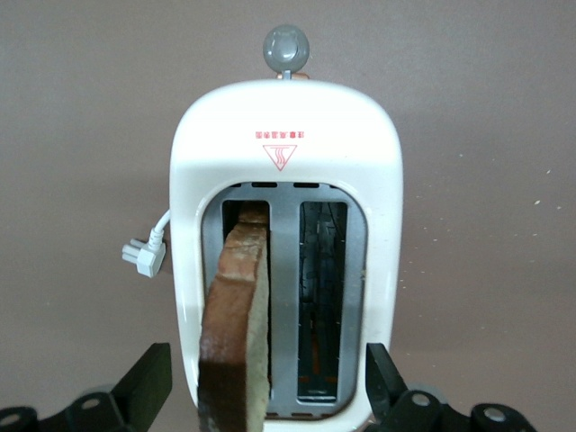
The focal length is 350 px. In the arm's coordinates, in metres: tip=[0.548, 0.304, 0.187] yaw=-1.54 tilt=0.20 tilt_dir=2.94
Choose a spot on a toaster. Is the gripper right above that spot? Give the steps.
Toaster: pixel (285, 134)
Going straight down, the gripper lands at: (269, 351)
Gap right in the picture ≈ 0.008 m
Gap up in the picture ≈ 0.098 m
Picture right, in the arm's axes = (cos(yaw), sin(yaw)) = (cos(-1.54), sin(-1.54)) = (0.031, -1.000)
Picture up, in the arm's axes = (-sin(yaw), cos(yaw)) = (1.000, 0.031)
Move = gap right × picture right + gap up × picture up = 0.008 × (0.031, -1.000) + 0.098 × (1.000, 0.031) = (0.098, -0.005) m
Goal = tip + move = (0.548, 0.304) + (0.098, -0.005) = (0.646, 0.299) m
Length of the move = √(0.098² + (-0.005)²) = 0.098 m
Lined up (within 0.02 m)? 0.098 ≥ 0.02, so no
